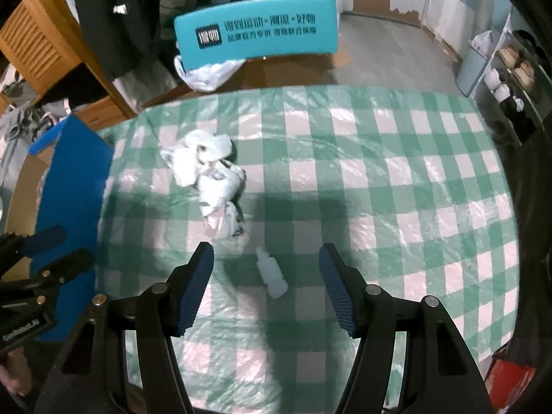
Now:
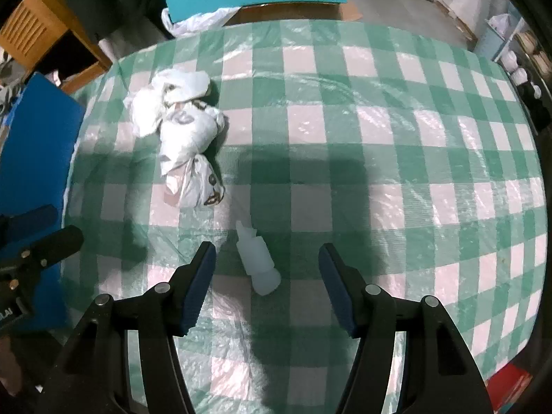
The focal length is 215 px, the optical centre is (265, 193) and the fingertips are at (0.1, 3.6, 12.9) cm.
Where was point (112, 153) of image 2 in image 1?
[150, 194]
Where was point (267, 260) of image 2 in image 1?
[278, 273]
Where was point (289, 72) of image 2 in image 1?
[290, 134]
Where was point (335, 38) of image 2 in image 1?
[325, 102]
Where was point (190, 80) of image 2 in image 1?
[218, 143]
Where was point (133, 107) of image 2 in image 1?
[173, 161]
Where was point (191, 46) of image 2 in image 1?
[211, 107]
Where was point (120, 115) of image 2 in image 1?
[154, 162]
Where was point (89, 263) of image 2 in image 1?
[130, 282]
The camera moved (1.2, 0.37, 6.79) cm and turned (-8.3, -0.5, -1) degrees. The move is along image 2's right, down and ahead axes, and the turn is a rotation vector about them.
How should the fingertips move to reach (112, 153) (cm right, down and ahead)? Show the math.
Match in image 1: (150, 194)
Lens distortion: too large to triangulate
Estimated depth ~ 17.5 cm
Right of the camera ~ -15.5 cm
Down from the camera ~ -4.0 cm
Offset = (right, down, depth) - fingertips = (-15.5, -4.0, 17.5) - (0.1, 3.6, 12.9) = (-15.6, -7.6, 4.6) cm
Between the fingers? no
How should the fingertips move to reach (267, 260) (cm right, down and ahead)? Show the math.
Match in image 1: (278, 273)
Lens distortion: too large to triangulate
Estimated depth ~ 13.6 cm
Right of the camera ~ 0.2 cm
Down from the camera ~ 4.4 cm
Offset = (right, down, depth) - fingertips = (0.2, 4.4, 13.6) - (0.1, 3.6, 12.9) = (0.1, 0.8, 0.7) cm
Between the fingers? yes
